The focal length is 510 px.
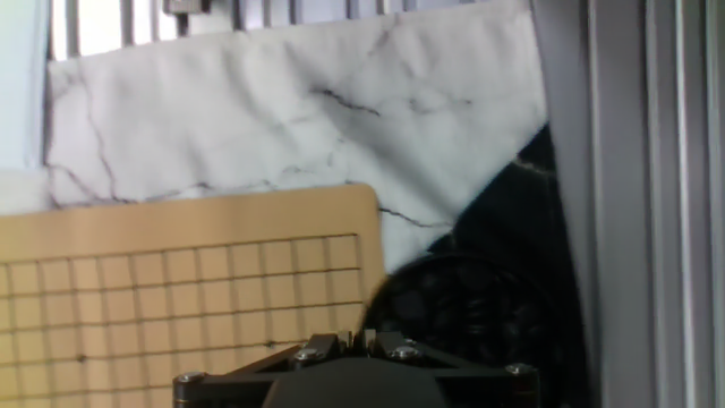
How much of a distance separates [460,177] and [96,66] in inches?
10.49

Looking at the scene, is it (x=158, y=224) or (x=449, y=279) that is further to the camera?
(x=158, y=224)

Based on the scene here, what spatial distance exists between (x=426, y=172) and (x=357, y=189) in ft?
0.16

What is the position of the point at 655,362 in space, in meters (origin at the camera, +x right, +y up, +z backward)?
(0.199, -0.112, -0.353)

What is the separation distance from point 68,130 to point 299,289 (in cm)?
19.7

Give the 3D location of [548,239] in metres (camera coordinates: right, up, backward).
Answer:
(0.124, -0.027, -0.348)

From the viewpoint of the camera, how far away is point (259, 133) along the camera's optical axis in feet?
1.17

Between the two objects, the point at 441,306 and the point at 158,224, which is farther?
the point at 158,224

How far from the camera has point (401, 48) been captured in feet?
1.16

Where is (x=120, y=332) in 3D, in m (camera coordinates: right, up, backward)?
(-0.173, -0.094, -0.362)

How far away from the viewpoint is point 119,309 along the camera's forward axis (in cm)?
36.2

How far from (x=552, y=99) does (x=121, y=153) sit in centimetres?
30.1

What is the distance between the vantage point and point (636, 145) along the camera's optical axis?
35.3 cm

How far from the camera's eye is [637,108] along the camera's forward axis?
1.157 feet

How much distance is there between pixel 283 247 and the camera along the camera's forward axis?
358 millimetres

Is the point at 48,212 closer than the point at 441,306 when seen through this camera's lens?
No

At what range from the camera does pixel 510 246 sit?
348mm

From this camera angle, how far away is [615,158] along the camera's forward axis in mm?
353

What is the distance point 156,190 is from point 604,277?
1.035 ft

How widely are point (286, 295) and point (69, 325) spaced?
155mm

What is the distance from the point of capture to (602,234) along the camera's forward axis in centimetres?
35.3
